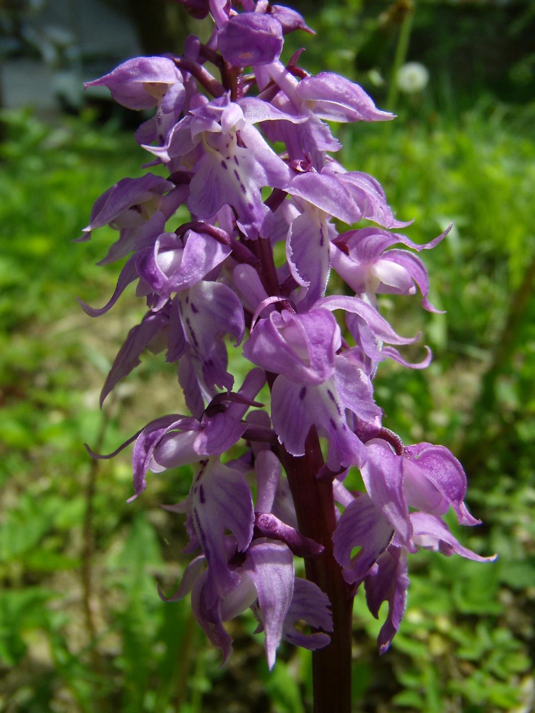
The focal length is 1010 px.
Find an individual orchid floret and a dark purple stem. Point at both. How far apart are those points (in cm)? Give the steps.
Individual orchid floret: pixel (393, 507), depth ≈ 12.6 cm
Dark purple stem: pixel (321, 566), depth ≈ 13.7 cm
Difference in the image plane ≈ 1.3 cm
Depth difference = 13.7 − 12.6 = 1.1 cm
Distance = √(difference in the image plane² + depth difference²) = √(1.3² + 1.1²) = 1.7 cm
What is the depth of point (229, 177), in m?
0.13
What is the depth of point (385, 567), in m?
0.14
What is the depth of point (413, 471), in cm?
13.1
